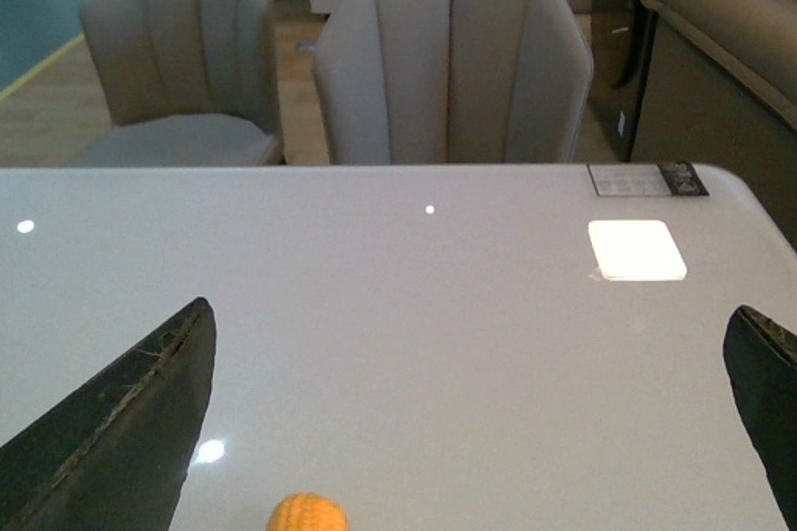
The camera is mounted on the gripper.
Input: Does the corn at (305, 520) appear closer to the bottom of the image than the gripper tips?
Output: yes
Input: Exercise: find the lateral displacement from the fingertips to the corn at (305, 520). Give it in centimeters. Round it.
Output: left 7 centimetres
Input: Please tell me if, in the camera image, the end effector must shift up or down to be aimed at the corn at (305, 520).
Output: down
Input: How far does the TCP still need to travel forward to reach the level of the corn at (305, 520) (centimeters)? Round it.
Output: 13 centimetres
